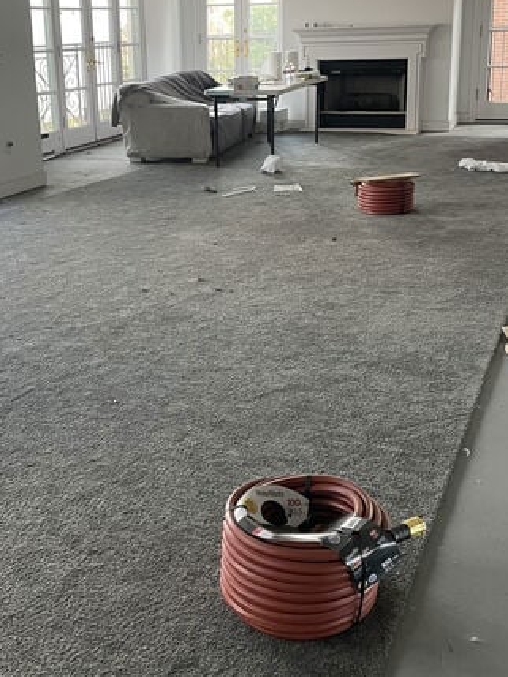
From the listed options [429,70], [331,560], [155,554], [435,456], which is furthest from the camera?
[429,70]

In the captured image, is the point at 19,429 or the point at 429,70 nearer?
the point at 19,429

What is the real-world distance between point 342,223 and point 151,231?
1.29 metres

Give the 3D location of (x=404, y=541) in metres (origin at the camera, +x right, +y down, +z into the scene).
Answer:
(0.36, 0.49, 2.11)

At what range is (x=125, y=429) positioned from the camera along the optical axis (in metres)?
2.85

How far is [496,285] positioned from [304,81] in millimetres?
4673

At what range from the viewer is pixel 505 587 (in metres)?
2.15

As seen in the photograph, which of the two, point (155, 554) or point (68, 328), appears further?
point (68, 328)

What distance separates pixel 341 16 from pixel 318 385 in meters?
7.62

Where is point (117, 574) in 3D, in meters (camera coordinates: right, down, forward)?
(-0.35, 0.59, 2.15)

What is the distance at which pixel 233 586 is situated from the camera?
200 cm

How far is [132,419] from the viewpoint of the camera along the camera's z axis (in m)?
2.91

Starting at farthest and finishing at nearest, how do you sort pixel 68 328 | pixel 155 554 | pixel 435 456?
1. pixel 68 328
2. pixel 435 456
3. pixel 155 554

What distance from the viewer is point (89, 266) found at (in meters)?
4.71

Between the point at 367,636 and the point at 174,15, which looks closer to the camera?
the point at 367,636

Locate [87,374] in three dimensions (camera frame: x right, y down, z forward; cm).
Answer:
(-66, 14, 328)

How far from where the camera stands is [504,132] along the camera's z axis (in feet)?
31.5

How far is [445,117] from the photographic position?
9642 millimetres

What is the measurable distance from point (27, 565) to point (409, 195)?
4.28 metres

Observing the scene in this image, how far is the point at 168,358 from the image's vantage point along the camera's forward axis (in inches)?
135

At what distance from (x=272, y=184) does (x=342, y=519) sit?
5.08m

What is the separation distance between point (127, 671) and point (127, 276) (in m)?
2.90

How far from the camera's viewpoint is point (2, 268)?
15.4 feet
